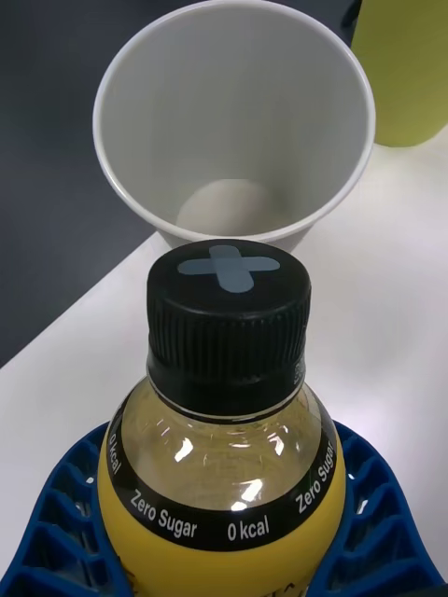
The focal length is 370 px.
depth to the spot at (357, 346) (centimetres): 45.7
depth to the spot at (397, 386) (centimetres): 44.6
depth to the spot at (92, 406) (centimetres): 44.6
